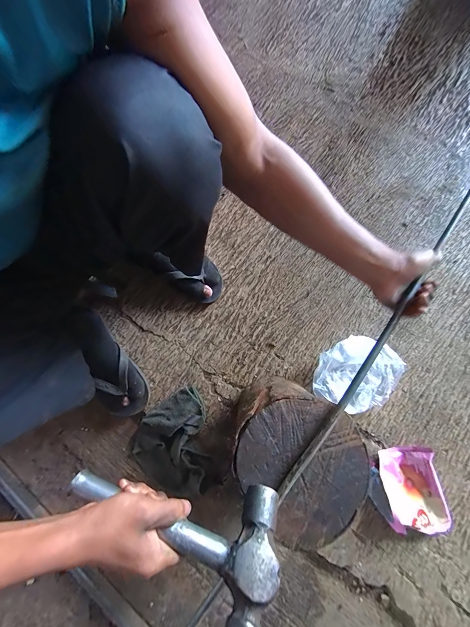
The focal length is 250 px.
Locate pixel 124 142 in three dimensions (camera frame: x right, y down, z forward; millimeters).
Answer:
(-73, -113, 166)

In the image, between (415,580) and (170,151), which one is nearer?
(170,151)

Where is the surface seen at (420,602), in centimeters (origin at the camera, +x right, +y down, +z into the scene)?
(35.9, 56.0, 48.6)

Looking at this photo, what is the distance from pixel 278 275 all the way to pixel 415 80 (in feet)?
2.519

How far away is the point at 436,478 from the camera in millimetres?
515

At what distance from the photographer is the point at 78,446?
551 millimetres

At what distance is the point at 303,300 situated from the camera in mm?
613

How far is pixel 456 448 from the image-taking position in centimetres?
54.2

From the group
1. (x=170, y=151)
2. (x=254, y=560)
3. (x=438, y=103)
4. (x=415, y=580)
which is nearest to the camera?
(x=170, y=151)

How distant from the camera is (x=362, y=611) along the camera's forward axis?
49.2 centimetres

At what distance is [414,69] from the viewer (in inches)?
30.16

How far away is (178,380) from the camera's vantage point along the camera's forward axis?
0.569 m

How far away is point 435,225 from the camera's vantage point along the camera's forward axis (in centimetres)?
65.2

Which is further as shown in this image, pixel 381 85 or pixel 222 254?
pixel 381 85

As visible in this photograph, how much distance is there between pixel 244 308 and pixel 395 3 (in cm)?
114.3

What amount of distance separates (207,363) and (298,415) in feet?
0.865

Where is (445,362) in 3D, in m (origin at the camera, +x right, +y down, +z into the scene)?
(0.486, 0.112, 0.580)

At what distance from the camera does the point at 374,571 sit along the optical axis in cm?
49.7

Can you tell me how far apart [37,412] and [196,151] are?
1.139 ft

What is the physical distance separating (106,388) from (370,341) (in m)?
0.561

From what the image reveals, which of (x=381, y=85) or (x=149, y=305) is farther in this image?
(x=381, y=85)

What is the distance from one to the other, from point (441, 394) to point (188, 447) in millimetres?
569

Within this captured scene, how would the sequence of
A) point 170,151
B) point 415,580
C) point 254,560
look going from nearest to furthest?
point 170,151
point 254,560
point 415,580
